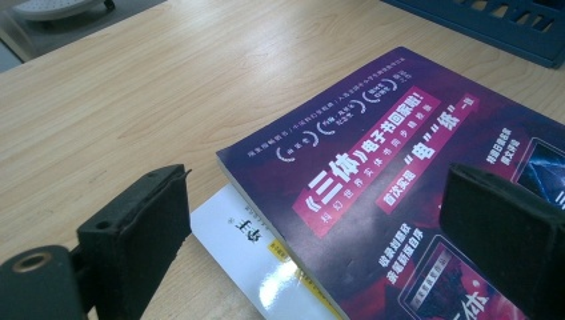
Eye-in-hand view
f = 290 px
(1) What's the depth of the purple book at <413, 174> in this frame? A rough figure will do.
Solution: 16 cm
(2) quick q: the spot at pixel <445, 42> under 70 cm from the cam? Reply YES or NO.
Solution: YES
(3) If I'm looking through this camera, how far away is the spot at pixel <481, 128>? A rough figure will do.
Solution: 18 cm
